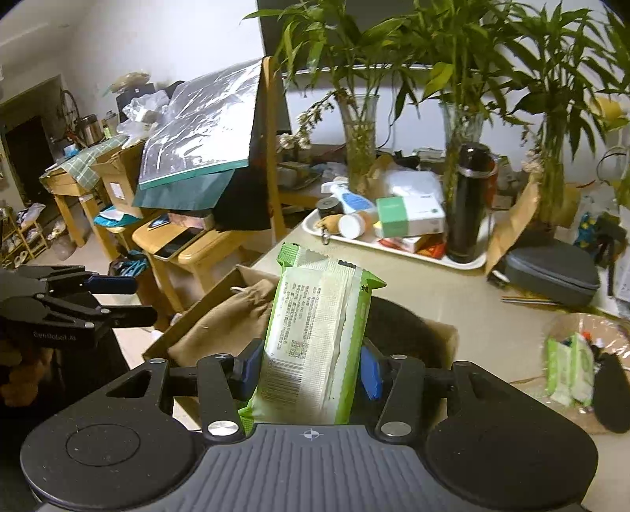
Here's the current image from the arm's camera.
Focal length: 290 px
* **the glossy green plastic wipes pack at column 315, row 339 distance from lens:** 13 cm
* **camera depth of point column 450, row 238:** 55 cm
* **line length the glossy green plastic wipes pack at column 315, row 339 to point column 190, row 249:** 72 cm
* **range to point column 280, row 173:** 112 cm
